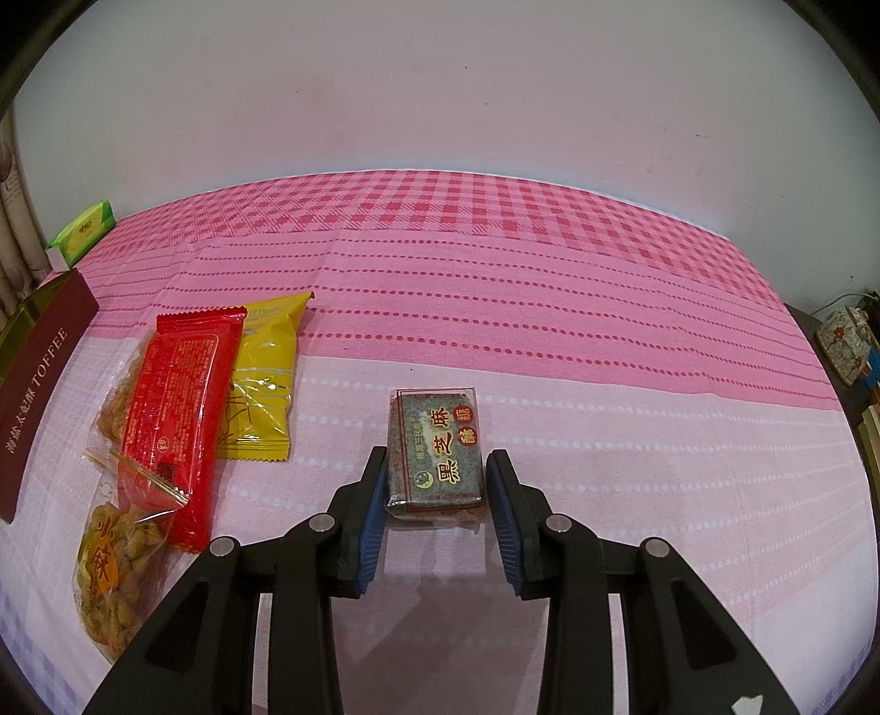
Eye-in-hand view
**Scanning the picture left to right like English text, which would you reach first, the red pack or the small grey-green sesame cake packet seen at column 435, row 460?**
the red pack

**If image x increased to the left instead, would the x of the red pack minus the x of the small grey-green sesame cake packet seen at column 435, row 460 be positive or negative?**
positive

